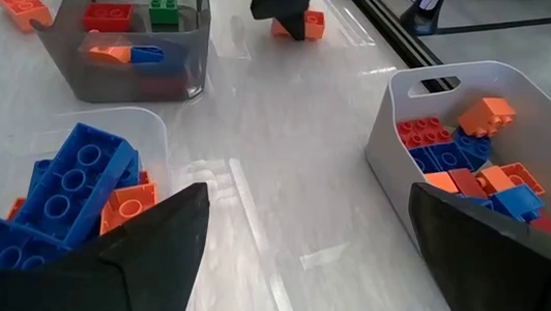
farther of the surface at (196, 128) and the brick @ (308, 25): brick @ (308, 25)
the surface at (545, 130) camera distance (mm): 279
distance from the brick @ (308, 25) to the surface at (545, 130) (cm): 27.0
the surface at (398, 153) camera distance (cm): 26.2
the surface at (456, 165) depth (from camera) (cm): 29.7
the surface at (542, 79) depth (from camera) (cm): 198.1
